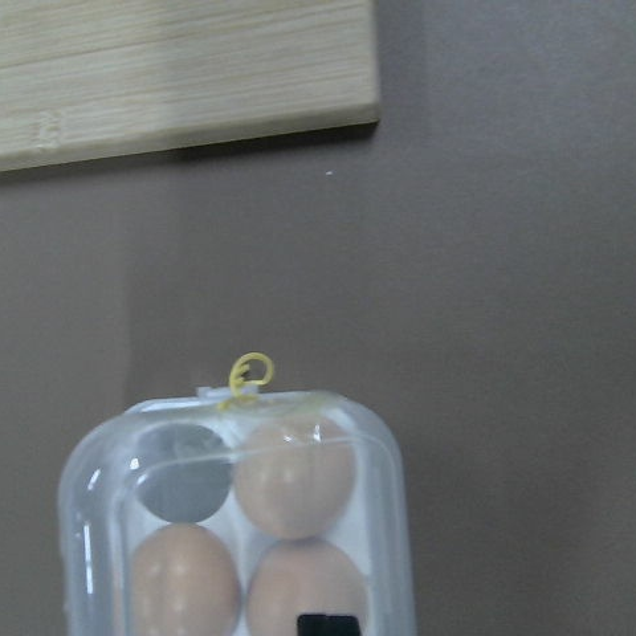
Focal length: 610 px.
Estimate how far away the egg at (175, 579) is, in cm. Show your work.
Actual span ≈ 3.7 cm
Opposite edges: (131, 579), (237, 579)
Span in the image = 237 − 131 = 106 px
Distance from the camera = focal length × actual span / span in the image = 610 × 3.7 / 106 = 21.3 cm
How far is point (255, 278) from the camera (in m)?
0.26
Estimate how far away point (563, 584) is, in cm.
22.8
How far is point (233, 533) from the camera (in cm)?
21.9
